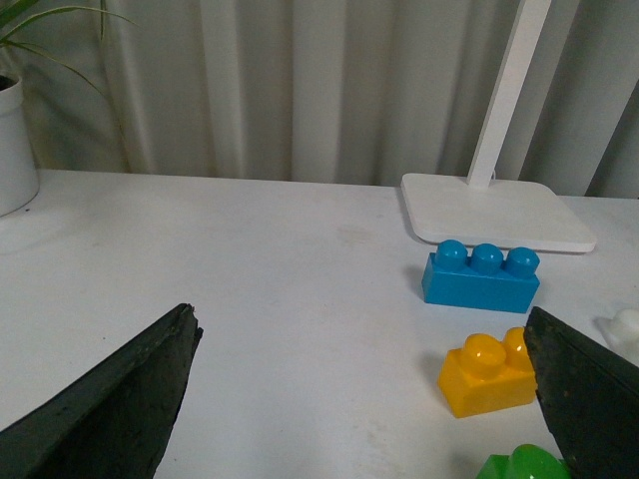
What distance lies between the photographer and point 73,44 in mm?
545

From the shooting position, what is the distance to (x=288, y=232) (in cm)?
47.2

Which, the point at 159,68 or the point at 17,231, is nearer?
the point at 17,231

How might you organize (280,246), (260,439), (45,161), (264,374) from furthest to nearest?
(45,161) → (280,246) → (264,374) → (260,439)

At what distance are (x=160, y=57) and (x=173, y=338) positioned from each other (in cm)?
58.0

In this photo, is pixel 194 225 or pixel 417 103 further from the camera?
pixel 417 103

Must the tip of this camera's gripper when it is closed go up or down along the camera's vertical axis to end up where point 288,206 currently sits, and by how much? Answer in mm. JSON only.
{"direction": "up", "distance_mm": 70}

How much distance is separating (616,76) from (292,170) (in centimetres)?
47.9

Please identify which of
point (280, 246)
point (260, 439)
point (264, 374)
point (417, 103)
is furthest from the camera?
point (417, 103)

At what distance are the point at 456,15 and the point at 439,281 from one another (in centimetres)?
35.9

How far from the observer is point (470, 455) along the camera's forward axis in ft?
0.828

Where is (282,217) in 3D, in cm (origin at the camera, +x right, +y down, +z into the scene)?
(-4.7, -3.5, 50.2)

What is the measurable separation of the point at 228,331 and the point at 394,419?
0.151 metres

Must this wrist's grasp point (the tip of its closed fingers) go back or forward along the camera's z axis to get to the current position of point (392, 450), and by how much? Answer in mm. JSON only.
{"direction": "forward", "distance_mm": 152}

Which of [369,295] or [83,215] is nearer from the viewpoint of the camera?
[369,295]

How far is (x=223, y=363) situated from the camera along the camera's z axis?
307 millimetres

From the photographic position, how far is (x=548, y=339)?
9.1 centimetres

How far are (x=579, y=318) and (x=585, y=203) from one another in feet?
0.941

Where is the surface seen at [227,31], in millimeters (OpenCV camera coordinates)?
(-120, -279, 516)

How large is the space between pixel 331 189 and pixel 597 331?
0.359 m

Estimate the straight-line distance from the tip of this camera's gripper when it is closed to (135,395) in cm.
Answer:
5.4

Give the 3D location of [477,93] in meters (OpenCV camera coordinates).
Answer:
(0.234, -0.224, 0.584)

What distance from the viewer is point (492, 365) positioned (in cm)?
25.1

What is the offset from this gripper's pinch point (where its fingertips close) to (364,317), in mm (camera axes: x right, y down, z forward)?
(31, 46, 255)

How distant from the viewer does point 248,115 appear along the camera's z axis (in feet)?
1.912

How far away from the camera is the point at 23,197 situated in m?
0.486

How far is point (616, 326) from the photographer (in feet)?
1.144
